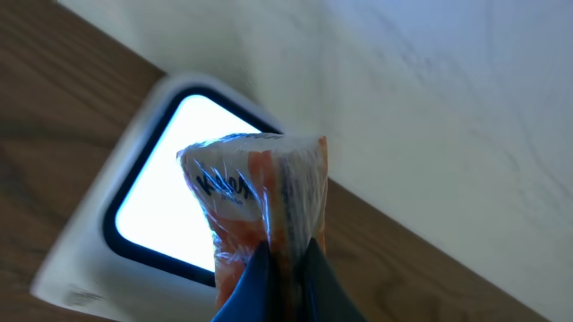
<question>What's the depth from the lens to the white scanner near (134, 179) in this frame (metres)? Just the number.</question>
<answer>0.122</answer>
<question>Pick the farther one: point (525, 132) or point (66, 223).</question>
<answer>point (525, 132)</answer>
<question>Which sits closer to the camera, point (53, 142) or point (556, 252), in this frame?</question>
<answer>point (53, 142)</answer>
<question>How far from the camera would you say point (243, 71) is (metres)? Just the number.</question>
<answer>0.208</answer>
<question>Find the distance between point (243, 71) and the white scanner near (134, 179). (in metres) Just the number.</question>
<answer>0.118</answer>
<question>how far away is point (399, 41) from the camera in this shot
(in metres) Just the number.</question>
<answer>0.168</answer>
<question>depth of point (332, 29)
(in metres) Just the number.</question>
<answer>0.170</answer>
